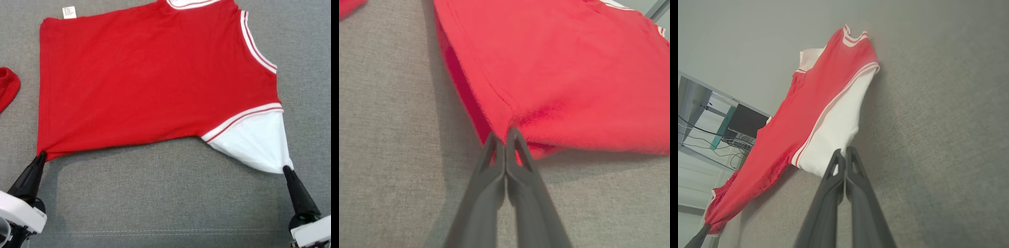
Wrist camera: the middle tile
the spot at pixel <405, 172>/the spot at pixel <624, 102> closer to camera = the spot at pixel <405, 172>
viewer distance to the spot at pixel <640, 220> = 0.184m
sensor-to-spot at pixel <486, 48> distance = 0.188m
the spot at pixel <585, 91>/the spot at pixel <394, 217> farther from lens = the spot at pixel <585, 91>
estimated depth of the spot at pixel <403, 215> = 0.129m
Distance (the spot at pixel <394, 217>, the spot at pixel <405, 172>) = 0.024m
